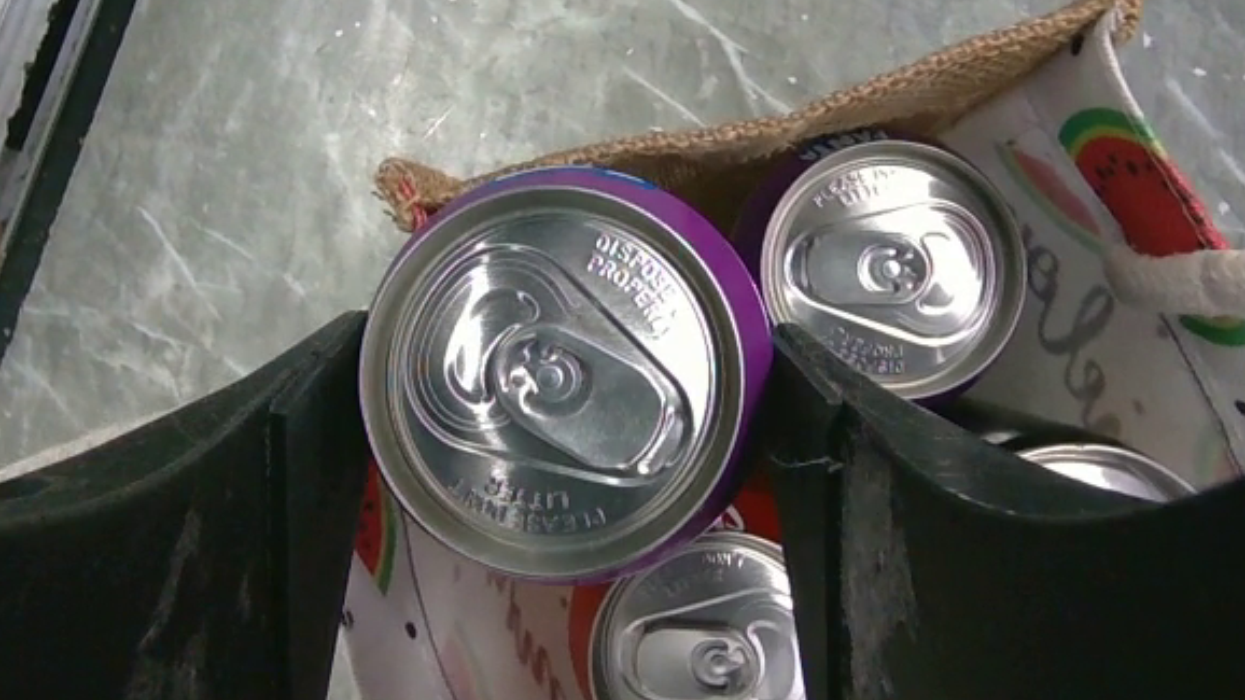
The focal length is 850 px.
width (the purple beverage can @ (565, 360)) = 5 centimeters
the purple beverage can @ (565, 360) camera distance = 12 centimeters
